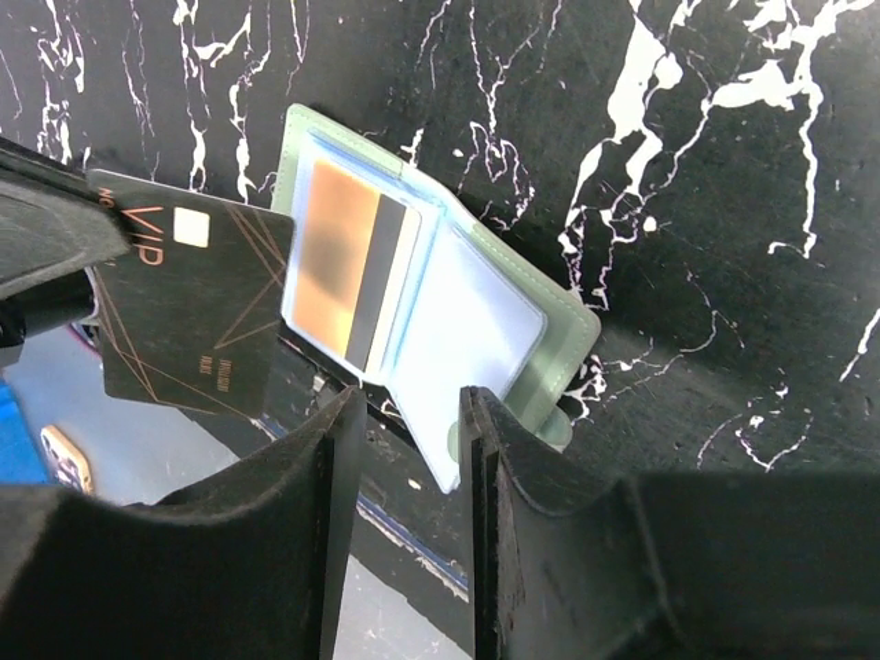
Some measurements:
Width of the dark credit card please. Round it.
~5 cm
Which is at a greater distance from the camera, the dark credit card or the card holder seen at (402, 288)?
the card holder
